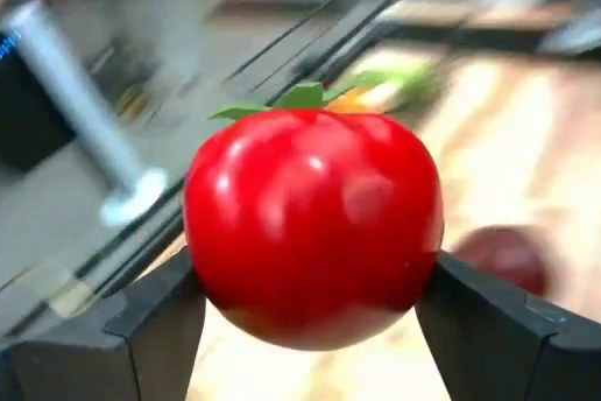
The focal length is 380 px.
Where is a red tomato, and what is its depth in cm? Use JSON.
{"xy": [315, 224], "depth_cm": 7.1}
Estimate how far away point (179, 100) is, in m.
2.582
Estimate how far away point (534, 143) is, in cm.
44.5
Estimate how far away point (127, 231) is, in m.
1.757
